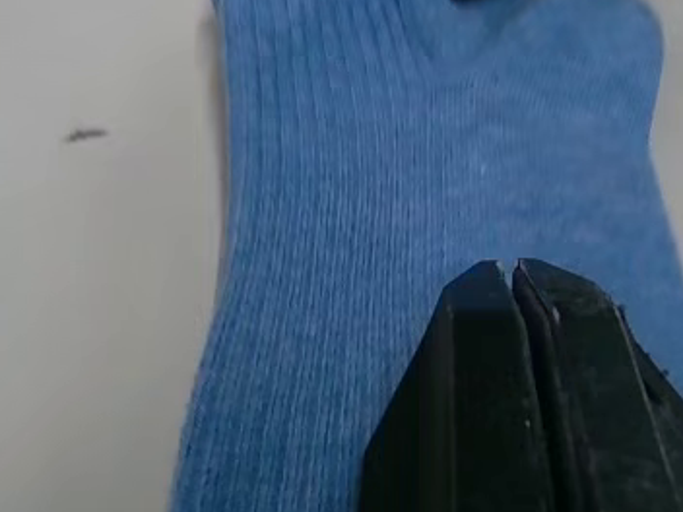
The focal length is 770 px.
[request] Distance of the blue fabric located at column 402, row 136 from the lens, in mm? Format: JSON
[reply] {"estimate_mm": 136}
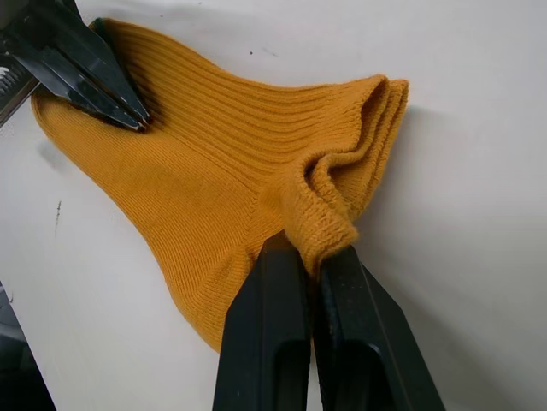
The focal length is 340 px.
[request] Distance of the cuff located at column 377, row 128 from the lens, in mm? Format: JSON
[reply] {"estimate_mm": 101}
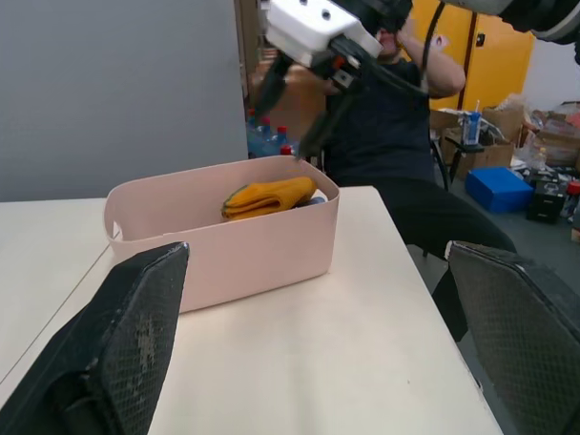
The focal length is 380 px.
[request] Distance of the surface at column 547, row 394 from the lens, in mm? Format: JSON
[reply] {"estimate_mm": 66}
